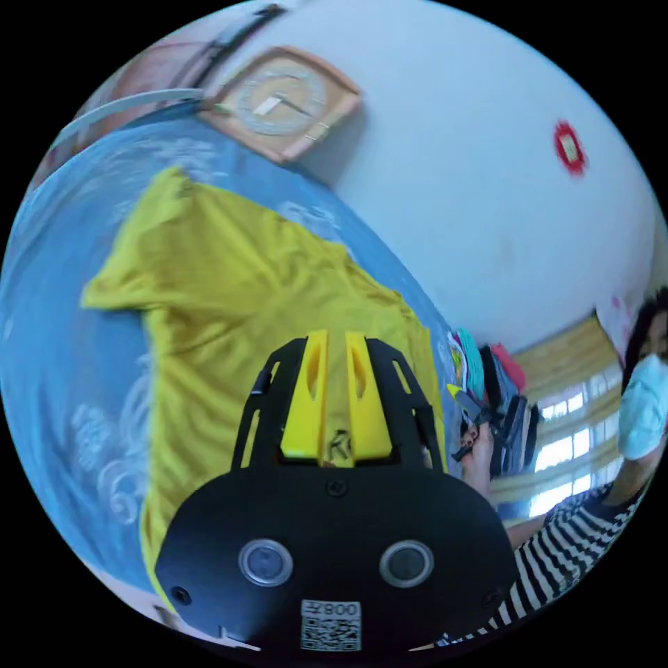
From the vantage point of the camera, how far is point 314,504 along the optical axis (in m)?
0.04

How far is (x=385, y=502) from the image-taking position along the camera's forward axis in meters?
0.04

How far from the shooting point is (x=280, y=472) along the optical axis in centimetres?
5.0
